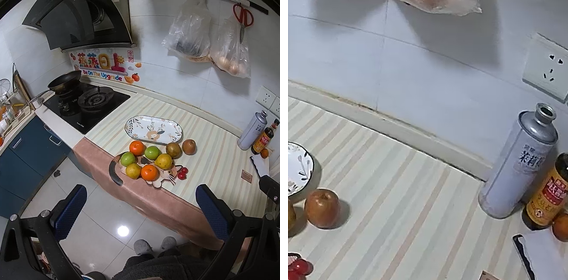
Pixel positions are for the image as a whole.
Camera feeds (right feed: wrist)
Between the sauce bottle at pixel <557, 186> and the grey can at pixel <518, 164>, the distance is 4 inches.
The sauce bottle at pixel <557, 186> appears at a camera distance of 22 inches.
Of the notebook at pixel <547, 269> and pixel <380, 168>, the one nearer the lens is the notebook at pixel <547, 269>.
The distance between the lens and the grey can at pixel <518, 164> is 22 inches.
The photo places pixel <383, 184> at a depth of 25 inches.
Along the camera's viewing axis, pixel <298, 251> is 19 inches out.
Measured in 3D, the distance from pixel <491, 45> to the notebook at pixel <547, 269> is 16 inches.
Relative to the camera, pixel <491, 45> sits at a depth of 21 inches.
